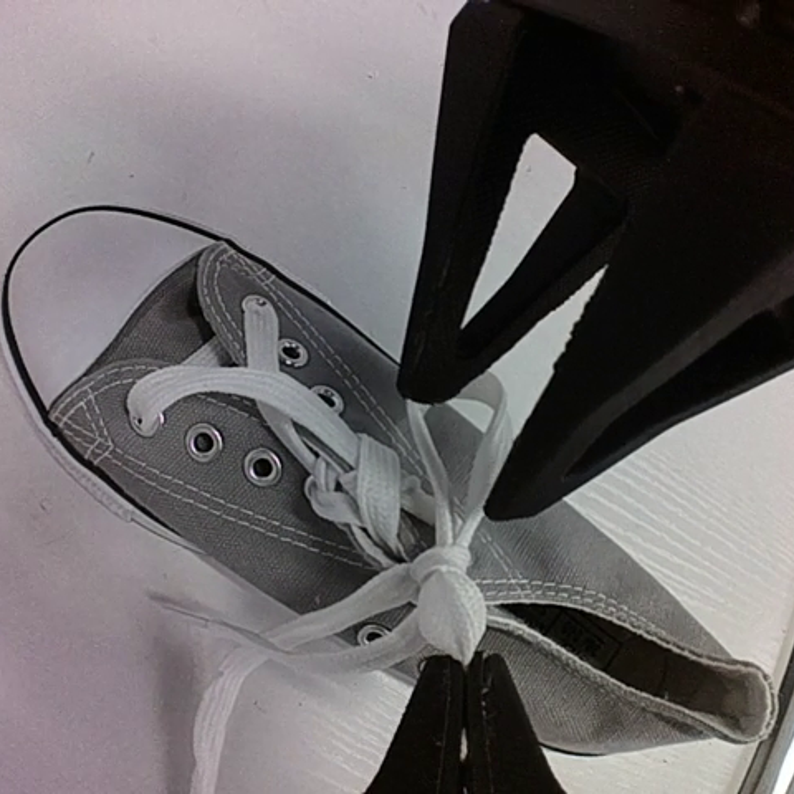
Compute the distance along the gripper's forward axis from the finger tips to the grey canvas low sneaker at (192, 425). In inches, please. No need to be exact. 2 inches
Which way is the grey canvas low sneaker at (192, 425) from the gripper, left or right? left
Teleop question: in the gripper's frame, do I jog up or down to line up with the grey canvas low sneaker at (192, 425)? up
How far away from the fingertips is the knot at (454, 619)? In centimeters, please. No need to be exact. 1 centimeter
